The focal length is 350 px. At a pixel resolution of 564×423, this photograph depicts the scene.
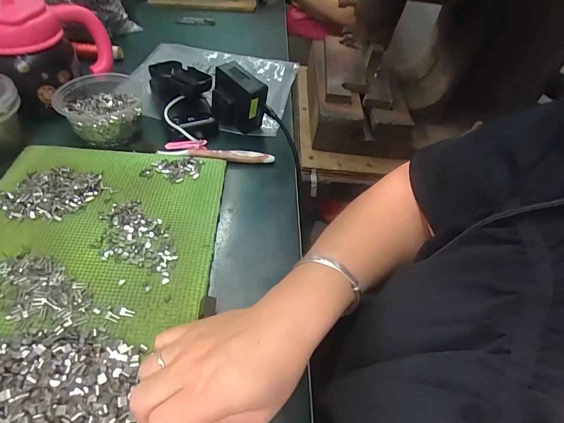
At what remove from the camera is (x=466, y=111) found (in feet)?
1.729

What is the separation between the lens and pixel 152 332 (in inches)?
11.32

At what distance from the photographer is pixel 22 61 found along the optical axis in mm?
427

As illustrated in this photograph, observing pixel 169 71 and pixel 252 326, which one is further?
pixel 169 71

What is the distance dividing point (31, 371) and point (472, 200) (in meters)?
0.348

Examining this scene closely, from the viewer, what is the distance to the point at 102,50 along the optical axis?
51.9 cm

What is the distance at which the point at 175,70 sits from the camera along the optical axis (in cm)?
54.3

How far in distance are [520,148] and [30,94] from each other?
565 mm

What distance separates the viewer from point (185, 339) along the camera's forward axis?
236 millimetres

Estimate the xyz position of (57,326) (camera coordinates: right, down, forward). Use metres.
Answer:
(-0.188, 0.096, 0.275)

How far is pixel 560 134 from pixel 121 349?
1.095ft

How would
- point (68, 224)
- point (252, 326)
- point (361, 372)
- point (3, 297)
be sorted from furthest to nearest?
1. point (68, 224)
2. point (3, 297)
3. point (252, 326)
4. point (361, 372)

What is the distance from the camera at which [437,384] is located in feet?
0.579

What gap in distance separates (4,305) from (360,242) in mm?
318

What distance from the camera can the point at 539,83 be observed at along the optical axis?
1.611 feet

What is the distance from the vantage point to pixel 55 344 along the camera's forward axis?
25.9 cm

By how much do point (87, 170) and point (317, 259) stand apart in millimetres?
311

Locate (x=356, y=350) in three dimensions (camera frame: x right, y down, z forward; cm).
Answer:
(4.7, 8.9, 23.0)

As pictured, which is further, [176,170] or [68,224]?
[176,170]

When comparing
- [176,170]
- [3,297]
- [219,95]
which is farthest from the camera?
[219,95]

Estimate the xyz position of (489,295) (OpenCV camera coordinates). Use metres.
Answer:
(0.112, 0.046, 0.204)

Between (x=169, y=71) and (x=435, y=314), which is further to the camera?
(x=169, y=71)
